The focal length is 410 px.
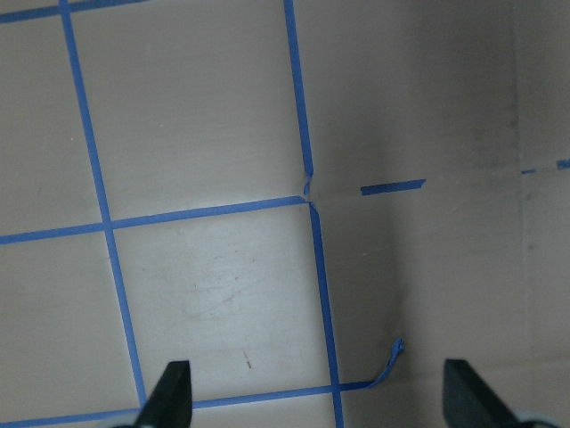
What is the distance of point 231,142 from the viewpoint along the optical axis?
1.534ft

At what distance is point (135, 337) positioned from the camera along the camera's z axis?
1.660 feet

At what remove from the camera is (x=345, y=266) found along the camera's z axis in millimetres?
489

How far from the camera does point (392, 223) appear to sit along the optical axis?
481 millimetres

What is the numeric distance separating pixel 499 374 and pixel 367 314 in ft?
0.601

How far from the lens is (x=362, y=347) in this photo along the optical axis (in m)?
0.506

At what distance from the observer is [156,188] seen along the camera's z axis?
18.76 inches

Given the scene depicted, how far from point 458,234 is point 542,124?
0.153 meters

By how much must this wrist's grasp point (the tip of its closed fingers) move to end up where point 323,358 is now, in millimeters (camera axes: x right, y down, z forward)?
(31, 120, 348)

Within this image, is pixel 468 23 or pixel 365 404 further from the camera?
pixel 365 404

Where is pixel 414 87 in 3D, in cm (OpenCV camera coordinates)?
(13.9, -13.9, 45.6)

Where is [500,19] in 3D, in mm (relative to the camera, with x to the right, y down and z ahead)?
(228, -210, 444)

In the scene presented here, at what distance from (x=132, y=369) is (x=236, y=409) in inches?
5.50

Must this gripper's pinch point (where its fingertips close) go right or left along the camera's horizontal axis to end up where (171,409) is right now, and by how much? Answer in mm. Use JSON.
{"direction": "left", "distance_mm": 46}

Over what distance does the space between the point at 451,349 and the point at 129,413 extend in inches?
16.19

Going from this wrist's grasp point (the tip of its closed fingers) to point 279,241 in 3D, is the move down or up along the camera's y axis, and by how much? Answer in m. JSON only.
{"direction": "up", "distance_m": 0.026}

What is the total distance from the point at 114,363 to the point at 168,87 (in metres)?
0.341

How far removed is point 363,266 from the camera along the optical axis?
48.9 centimetres

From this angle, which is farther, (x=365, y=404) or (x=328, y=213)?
(x=365, y=404)

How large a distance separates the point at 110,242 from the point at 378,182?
1.057ft

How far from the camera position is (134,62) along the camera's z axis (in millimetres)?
454

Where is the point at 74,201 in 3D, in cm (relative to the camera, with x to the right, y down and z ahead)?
(-25.0, -1.4, 47.9)

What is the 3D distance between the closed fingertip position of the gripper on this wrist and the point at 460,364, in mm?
51

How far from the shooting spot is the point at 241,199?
478 millimetres

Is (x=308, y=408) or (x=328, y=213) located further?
(x=308, y=408)
